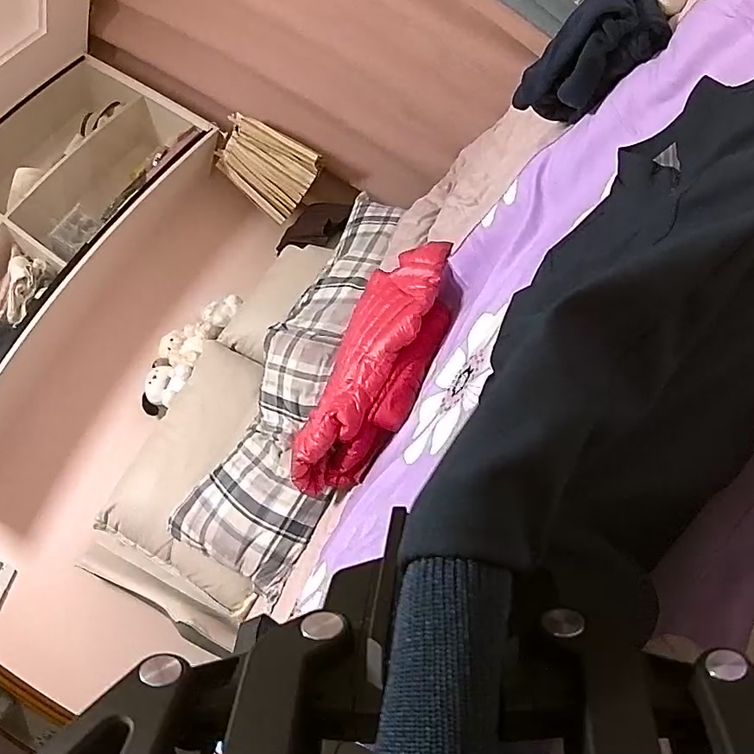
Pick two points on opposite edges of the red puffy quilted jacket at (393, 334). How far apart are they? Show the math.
Real size ≈ 59.8 cm
Edges: (315, 497), (439, 242)
Apparent size = √((439 − 315)² + (497 − 242)²) = 284 px
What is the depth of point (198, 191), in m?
1.923
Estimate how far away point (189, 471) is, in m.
1.388
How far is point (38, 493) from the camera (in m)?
1.382
